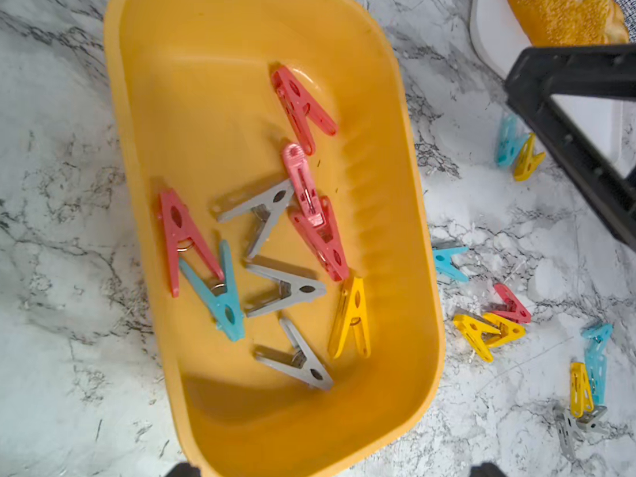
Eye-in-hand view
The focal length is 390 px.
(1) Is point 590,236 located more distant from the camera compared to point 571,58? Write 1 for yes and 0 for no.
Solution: 1
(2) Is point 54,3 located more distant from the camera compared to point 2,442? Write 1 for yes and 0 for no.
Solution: 1
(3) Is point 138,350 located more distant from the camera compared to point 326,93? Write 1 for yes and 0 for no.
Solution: 0
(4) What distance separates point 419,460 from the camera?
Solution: 29.5cm
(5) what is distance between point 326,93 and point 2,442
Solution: 25.9cm
